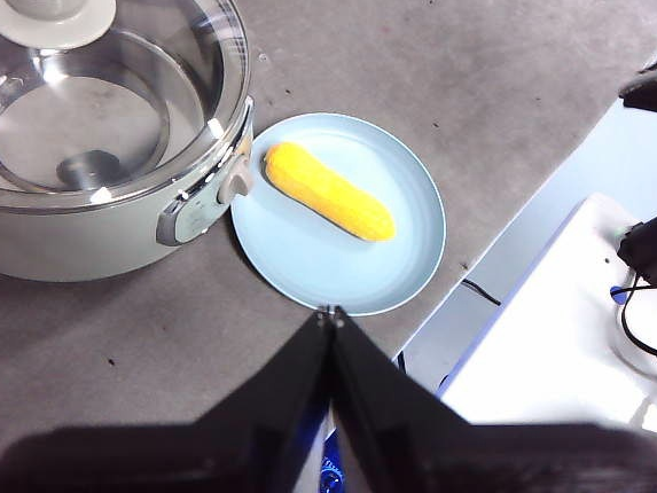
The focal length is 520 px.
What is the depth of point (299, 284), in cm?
43.9
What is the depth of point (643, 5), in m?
0.753
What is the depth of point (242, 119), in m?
0.343
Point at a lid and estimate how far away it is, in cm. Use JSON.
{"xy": [87, 114], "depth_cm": 41.5}
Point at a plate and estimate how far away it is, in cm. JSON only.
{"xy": [306, 257], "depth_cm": 45.1}
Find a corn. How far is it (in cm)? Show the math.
Location: (294, 171)
Opposite edges: (267, 152), (390, 238)
Size in pixels = sqrt((390 - 267)**2 + (238 - 152)**2) = 150 px
Real size ~ 13.4 cm
Depth = focal length * real size / size in pixels = 520 * 13.4 / 150 = 46.5 cm
